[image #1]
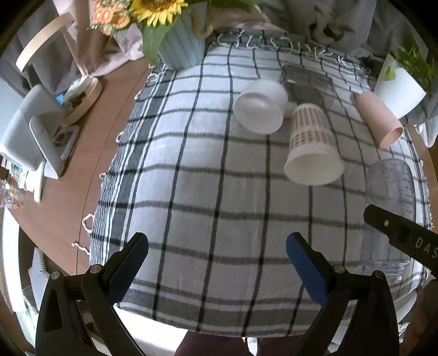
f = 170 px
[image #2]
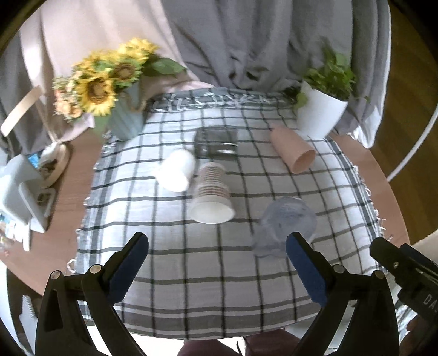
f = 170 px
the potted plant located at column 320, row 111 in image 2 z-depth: 0.350 metres
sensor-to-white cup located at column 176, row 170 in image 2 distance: 0.286 metres
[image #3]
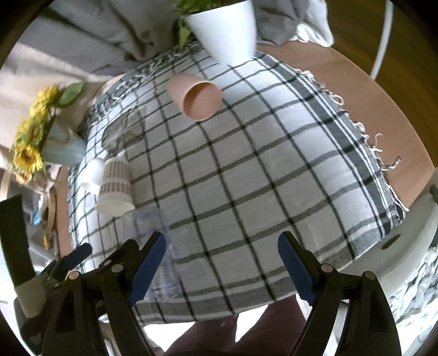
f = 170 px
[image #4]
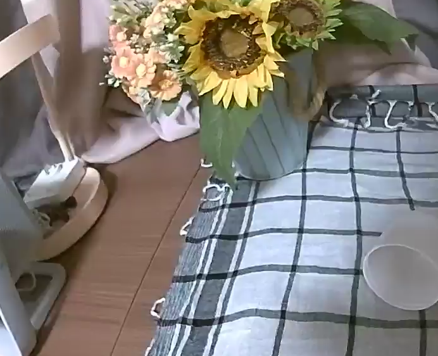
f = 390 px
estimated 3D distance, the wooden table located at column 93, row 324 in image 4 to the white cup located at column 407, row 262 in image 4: 0.329 metres
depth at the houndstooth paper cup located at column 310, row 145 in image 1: 0.151 metres
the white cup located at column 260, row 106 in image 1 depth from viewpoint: 0.191 metres
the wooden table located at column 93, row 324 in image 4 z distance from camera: 0.396 metres
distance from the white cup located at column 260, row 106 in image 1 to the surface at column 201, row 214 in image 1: 0.154 metres
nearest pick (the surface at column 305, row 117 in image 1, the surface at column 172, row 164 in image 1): the surface at column 305, row 117 in image 1
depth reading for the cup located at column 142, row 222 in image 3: 0.254 metres
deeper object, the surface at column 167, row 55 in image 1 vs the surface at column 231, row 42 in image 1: the surface at column 231, row 42 in image 1
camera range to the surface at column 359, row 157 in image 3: 0.186 metres
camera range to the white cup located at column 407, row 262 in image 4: 0.263 metres
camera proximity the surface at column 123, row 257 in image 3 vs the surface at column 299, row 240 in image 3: the surface at column 123, row 257 in image 3
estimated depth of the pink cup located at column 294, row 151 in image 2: 0.320 metres
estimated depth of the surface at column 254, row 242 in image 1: 0.187 metres
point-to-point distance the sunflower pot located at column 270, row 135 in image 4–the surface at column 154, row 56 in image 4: 0.174 metres
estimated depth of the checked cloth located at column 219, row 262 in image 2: 0.262 metres
